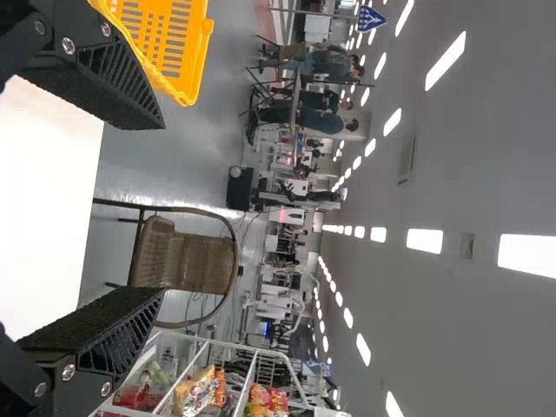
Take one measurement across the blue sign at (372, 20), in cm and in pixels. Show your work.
Actual size ≈ 48.1 cm
Endpoints: (358, 18), (386, 22)
Size in the image = √((386 - 358)² + (22 - 18)²) = 28 px
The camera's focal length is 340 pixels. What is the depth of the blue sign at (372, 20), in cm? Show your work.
Depth = focal length · actual size / size in the image = 340 · 48.1 / 28 = 584.1 cm
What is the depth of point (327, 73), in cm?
546.1
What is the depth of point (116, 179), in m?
1.934
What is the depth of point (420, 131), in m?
5.272
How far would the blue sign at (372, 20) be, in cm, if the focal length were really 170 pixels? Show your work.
Depth = focal length · actual size / size in the image = 170 · 48.1 / 28 = 292.0 cm
